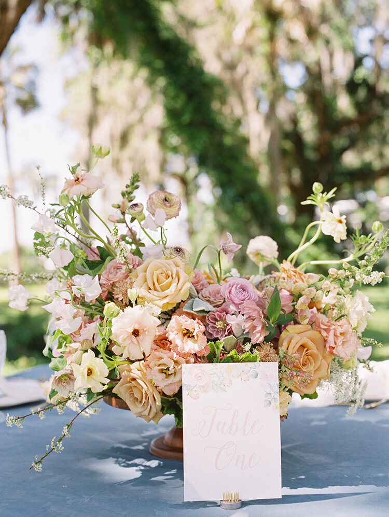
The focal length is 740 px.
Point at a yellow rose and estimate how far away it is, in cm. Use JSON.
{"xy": [306, 354], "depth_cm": 99.2}
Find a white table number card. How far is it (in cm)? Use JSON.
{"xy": [231, 431], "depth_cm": 94.0}
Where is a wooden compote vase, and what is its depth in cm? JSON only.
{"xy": [163, 441], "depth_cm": 115.4}
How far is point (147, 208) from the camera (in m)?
1.059
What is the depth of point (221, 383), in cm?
94.2
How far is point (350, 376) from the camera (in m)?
1.049
